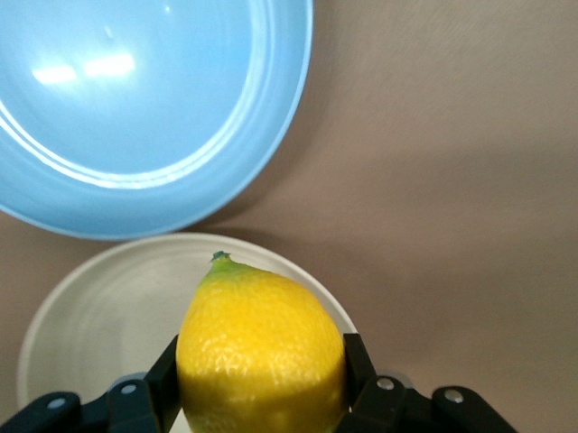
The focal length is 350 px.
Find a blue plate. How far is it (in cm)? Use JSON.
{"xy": [157, 128], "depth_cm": 17.4}
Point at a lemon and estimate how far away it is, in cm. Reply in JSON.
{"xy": [262, 355], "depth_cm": 11.6}
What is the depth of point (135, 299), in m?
0.198
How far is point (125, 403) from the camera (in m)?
0.102
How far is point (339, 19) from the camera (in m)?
0.163
